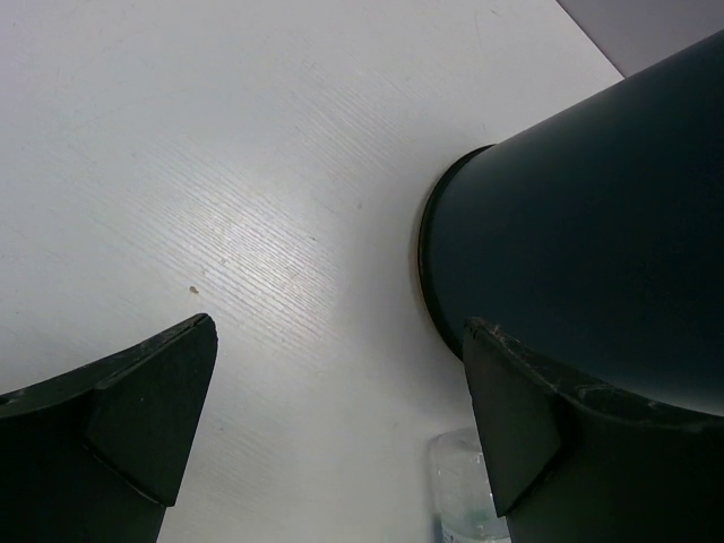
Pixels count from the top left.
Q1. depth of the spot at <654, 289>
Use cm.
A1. 20.4 cm

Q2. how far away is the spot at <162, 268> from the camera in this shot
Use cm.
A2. 31.8 cm

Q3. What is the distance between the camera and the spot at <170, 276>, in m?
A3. 0.320 m

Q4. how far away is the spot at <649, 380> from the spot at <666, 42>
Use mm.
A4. 437 mm

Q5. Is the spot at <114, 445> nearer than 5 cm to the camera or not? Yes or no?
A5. No

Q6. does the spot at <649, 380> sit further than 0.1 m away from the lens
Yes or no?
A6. Yes

